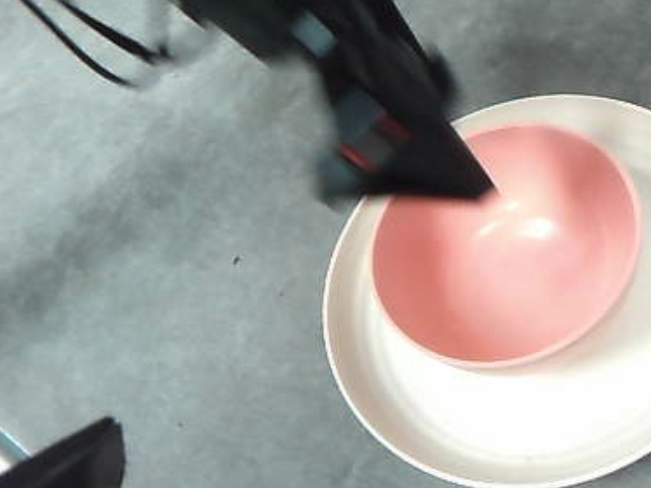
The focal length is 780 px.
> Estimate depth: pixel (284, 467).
I'd estimate 38.9 cm.
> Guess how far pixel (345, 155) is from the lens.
The camera is 31.0 cm from pixel (345, 155).
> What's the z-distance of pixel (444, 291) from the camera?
Its depth is about 38.0 cm.
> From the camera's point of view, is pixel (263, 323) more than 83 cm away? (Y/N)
N
